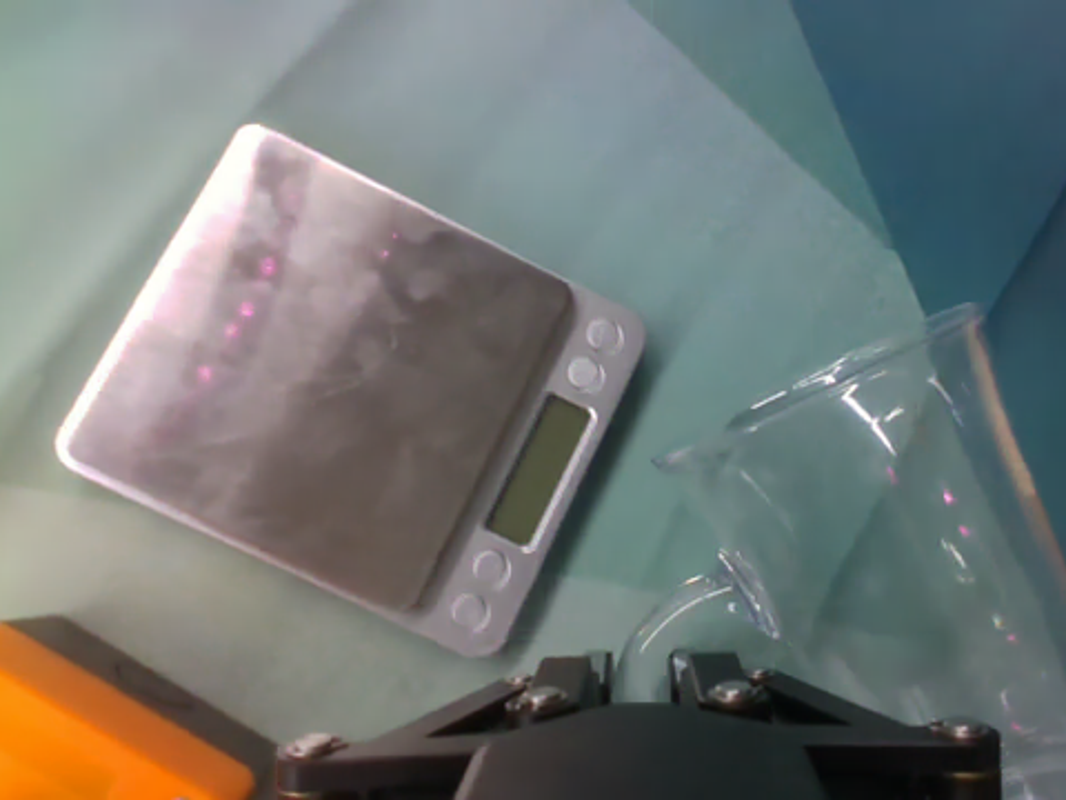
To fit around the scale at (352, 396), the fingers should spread 13 centimeters.
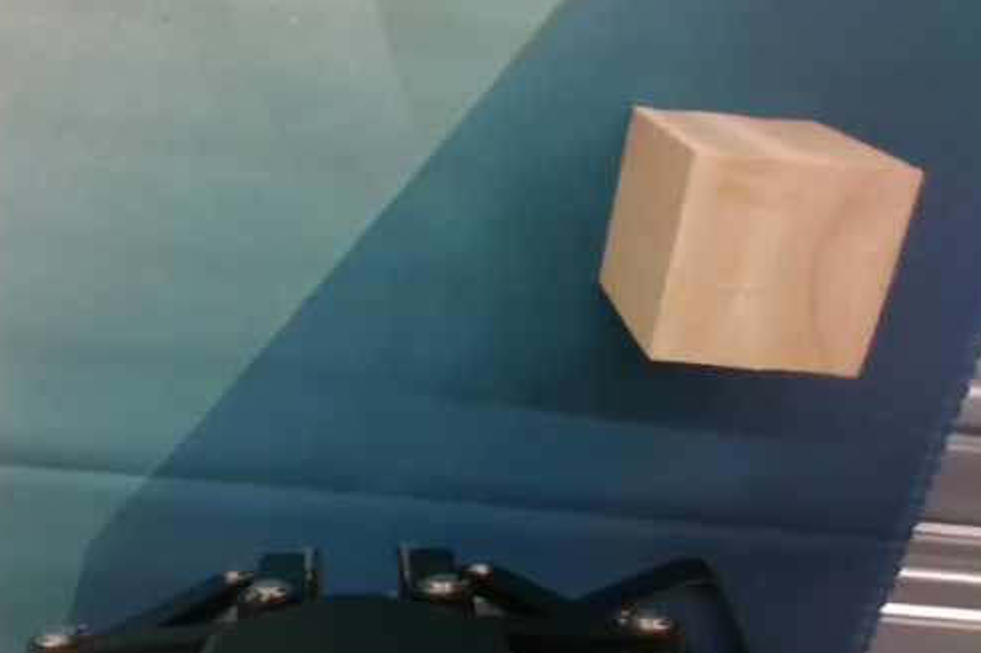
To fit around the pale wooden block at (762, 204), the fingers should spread 8 centimeters.
